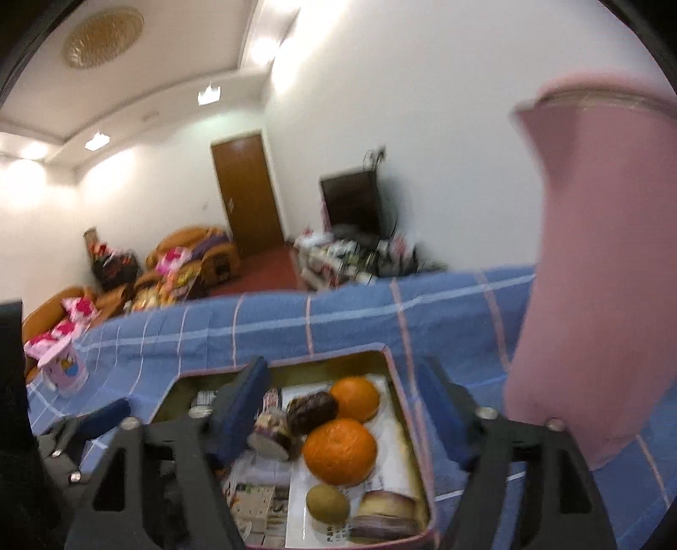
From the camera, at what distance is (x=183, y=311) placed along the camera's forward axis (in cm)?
30.6

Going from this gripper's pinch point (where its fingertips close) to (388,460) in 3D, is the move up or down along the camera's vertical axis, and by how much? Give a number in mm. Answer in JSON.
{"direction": "down", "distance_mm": 79}

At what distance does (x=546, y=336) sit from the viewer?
0.392 ft

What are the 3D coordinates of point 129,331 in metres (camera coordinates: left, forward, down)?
(0.343, 0.314, 0.065)

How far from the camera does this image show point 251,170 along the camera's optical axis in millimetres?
3847

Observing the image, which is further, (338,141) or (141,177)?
(141,177)

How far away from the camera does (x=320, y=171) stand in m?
2.333

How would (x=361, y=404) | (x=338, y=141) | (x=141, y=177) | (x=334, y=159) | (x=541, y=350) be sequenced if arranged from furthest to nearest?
(x=141, y=177) → (x=334, y=159) → (x=338, y=141) → (x=361, y=404) → (x=541, y=350)

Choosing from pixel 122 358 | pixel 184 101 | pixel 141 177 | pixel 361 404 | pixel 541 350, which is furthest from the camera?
pixel 141 177

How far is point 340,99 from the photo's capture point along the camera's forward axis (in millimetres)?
1546

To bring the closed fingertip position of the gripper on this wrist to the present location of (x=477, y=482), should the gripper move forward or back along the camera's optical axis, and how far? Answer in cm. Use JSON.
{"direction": "back", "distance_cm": 8.4}

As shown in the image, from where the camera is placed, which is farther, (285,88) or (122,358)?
(285,88)

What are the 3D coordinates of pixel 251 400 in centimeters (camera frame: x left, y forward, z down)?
(3.4, 9.0, 4.2)

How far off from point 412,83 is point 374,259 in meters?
0.999

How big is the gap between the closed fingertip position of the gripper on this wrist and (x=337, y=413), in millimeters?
51

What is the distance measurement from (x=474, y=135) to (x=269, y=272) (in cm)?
289.8

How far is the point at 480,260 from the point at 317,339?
1070mm

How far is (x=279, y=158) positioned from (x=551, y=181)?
4.038m

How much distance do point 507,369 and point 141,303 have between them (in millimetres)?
2322

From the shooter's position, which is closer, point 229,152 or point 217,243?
point 217,243

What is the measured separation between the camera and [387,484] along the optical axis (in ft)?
0.432

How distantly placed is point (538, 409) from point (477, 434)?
0.344ft

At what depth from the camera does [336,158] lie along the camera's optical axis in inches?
77.02

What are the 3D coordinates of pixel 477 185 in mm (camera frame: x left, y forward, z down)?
(-573, 921, -446)

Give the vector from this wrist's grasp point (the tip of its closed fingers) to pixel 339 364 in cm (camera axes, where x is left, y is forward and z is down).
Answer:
(0.3, 7.9, 2.3)

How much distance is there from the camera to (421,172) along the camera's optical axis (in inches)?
46.97

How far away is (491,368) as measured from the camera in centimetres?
19.8
